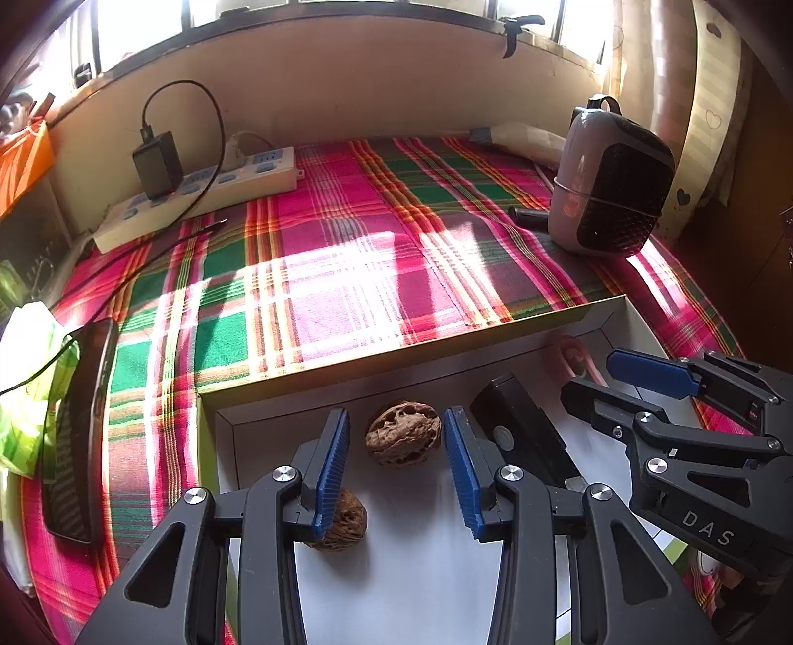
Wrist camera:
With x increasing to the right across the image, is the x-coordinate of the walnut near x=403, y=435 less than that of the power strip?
No
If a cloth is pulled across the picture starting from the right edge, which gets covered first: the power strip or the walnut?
The walnut
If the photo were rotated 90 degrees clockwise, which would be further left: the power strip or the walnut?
The walnut
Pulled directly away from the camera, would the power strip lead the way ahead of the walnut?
Yes
